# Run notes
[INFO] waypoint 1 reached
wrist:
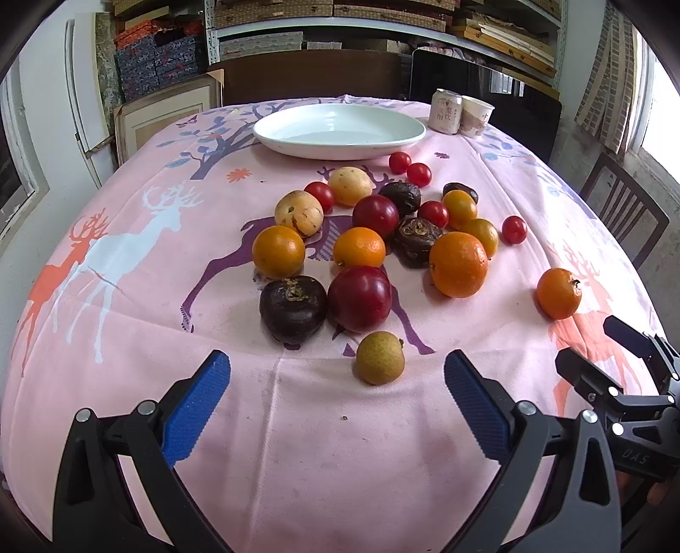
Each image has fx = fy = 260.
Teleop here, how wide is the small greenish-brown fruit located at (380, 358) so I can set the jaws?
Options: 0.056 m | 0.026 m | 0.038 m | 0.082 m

0.026 m

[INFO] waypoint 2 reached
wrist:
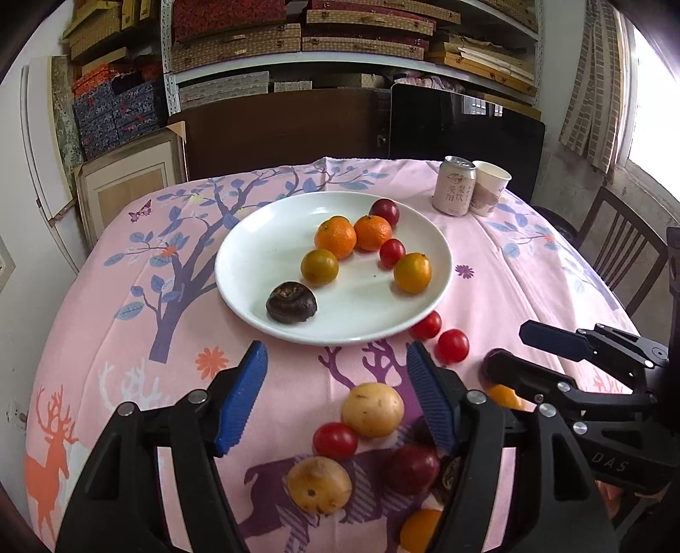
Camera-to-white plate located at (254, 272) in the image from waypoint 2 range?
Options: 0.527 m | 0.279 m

0.279 m

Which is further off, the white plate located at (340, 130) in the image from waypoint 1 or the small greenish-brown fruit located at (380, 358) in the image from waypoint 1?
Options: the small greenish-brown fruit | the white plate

the white plate

